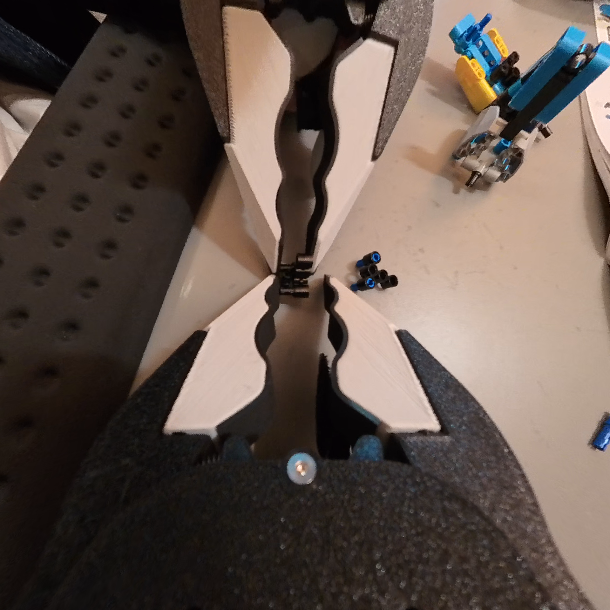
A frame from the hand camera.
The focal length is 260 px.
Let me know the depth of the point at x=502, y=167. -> approx. 17.1 cm
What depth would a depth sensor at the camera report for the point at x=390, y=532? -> approx. 4.3 cm
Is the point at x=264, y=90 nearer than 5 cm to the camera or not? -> no
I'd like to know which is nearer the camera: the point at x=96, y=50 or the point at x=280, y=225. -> the point at x=280, y=225
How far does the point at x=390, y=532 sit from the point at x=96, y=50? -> approx. 27.3 cm
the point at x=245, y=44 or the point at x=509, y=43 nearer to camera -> the point at x=245, y=44
